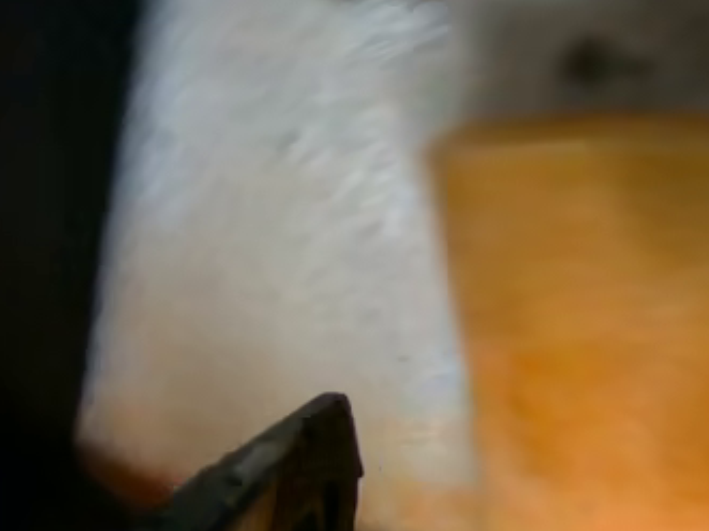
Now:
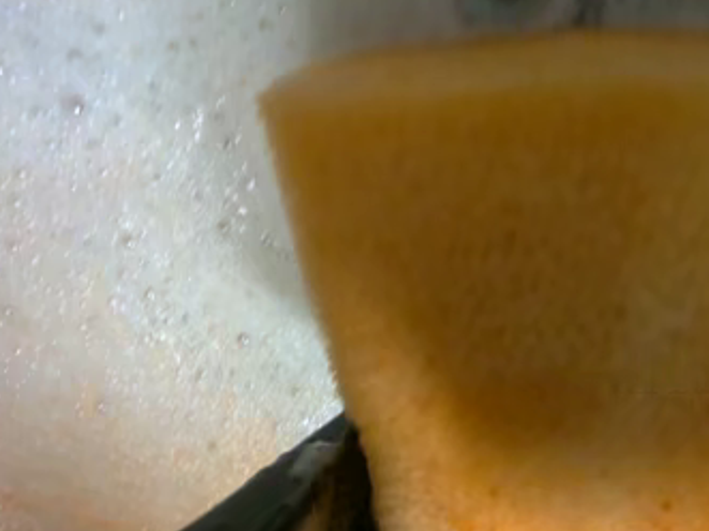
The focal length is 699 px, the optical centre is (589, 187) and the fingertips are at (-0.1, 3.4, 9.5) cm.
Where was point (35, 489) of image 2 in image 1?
[203, 410]
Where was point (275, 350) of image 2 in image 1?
[405, 322]
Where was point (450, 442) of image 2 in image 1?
[531, 390]
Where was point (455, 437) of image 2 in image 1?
[533, 387]
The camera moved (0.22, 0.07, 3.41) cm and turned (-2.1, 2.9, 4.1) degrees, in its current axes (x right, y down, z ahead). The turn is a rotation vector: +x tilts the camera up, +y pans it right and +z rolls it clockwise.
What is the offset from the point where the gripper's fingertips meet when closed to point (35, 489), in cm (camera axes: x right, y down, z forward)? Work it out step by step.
Same point in image 1: (203, 410)
Lens distortion: small
With the camera's turn undone = (203, 410) rotated by (2.1, -2.9, -4.1) degrees = (177, 417)
Shift in x = 177 − 35 = 142 px
Pixels from centre = 177 − 589 = -412 px
Depth = (focal length × move right − pixels from centre × move ahead) ÷ shift = (699 × 0.22 − (-412) × 3.41) ÷ 142 = (153.78 − (-1404.92)) ÷ 142 = 1558.7 ÷ 142 = 11.0 cm
Right of the camera ≈ -8.9 cm
Down from the camera ≈ 4.8 cm
Offset = (right, down, depth) − fingertips = (-8.9, 4.8, 11.0) − (-0.1, 3.4, 9.5) = (-8.8, 1.4, 1.5) cm
Between the fingers? no
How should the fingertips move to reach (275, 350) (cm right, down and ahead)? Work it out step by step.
Same point in image 1: (405, 322)
Lens distortion: small
With the camera's turn undone = (405, 322) rotated by (2.1, -2.9, -4.1) degrees = (377, 311)
Shift in x = 377 − 275 = 102 px
Pixels from centre = 377 − 589 = -212 px
Depth = (focal length × move right − pixels from centre × move ahead) ÷ shift = (699 × 0.22 − (-212) × 3.41) ÷ 102 = (153.78 − (-722.92)) ÷ 102 = 876.7 ÷ 102 = 8.6 cm
Right of the camera = (x − centre x) × depth ÷ focal length = (275 − 589) × 8.6 ÷ 699 = -3.9 cm
Down from the camera = (y − centre y) × depth ÷ focal length = (350 − 187) × 8.6 ÷ 699 = 2.0 cm
Offset = (right, down, depth) − fingertips = (-3.9, 2.0, 8.6) − (-0.1, 3.4, 9.5) = (-3.8, -1.4, -0.9) cm
Between the fingers? maybe
